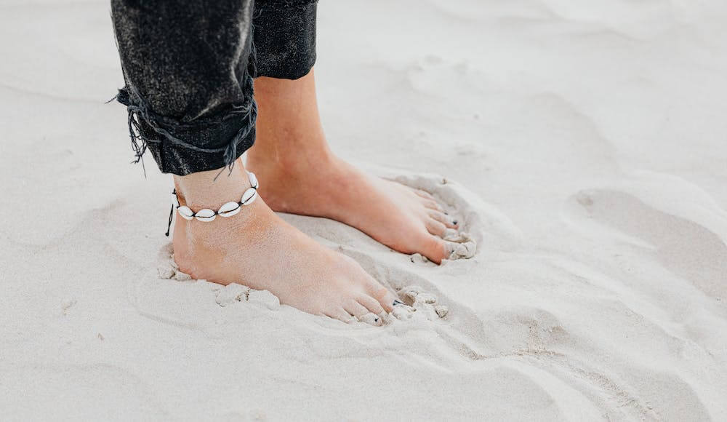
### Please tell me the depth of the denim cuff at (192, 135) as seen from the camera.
~34.8 in

